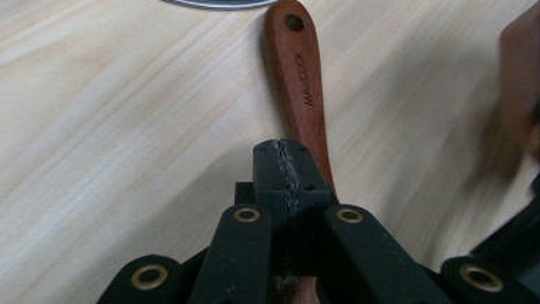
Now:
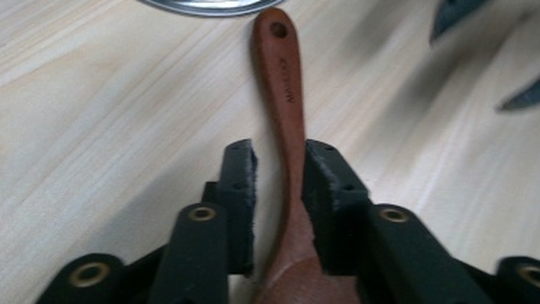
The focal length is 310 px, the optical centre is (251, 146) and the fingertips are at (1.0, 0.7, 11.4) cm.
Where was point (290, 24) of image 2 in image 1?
[307, 17]
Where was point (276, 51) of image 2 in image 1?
[291, 46]
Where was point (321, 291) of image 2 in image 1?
out of view
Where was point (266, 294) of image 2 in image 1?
out of view
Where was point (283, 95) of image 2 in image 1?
[300, 97]
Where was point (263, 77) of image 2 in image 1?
[276, 76]
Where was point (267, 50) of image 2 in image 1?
[281, 45]
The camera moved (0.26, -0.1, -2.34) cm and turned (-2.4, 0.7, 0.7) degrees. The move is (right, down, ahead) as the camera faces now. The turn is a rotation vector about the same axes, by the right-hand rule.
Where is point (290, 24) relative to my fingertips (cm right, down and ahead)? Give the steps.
In image 1: (307, 17)
Lens distortion: small
Corrected for the turn = (307, 17) rotated by (2.4, -0.7, -0.7) degrees = (302, 1)
Parallax in y = 1 − 24 = -23 px
Pixels from centre = 1 − 146 = -145 px
Depth = (focal length × move down − pixels from centre × move ahead) / parallax = (310 × (-0.1) − (-145) × (-2.34)) / (-23) = (-31 − 339.3) / (-23) = -370.3 / (-23) = 16.1 cm
Right of the camera = (x − centre x) × depth / focal length = (290 − 251) × 16.1 / 310 = 2.0 cm
Down from the camera = (y − centre y) × depth / focal length = (24 − 146) × 16.1 / 310 = -6.3 cm
From the fingertips = (right, down, depth) − fingertips = (2.0, -6.3, 16.1) − (1.0, 0.7, 11.4) = (1.0, -7.0, 4.7) cm
Would the fingertips close on that exact spot? no
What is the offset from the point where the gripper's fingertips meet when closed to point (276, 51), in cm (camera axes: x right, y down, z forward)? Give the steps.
In image 1: (291, 46)
Lens distortion: small
Corrected for the turn = (291, 46) rotated by (2.4, -0.7, -0.7) degrees = (286, 31)
Parallax in y = 31 − 51 = -20 px
Pixels from centre = 31 − 146 = -115 px
Depth = (focal length × move down − pixels from centre × move ahead) / parallax = (310 × (-0.1) − (-115) × (-2.34)) / (-20) = (-31 − 269.1) / (-20) = -300.1 / (-20) = 15.0 cm
Right of the camera = (x − centre x) × depth / focal length = (276 − 251) × 15.0 / 310 = 1.2 cm
Down from the camera = (y − centre y) × depth / focal length = (51 − 146) × 15.0 / 310 = -4.6 cm
From the fingertips = (right, down, depth) − fingertips = (1.2, -4.6, 15.0) − (1.0, 0.7, 11.4) = (0.2, -5.3, 3.6) cm
Would the fingertips close on that exact spot? no
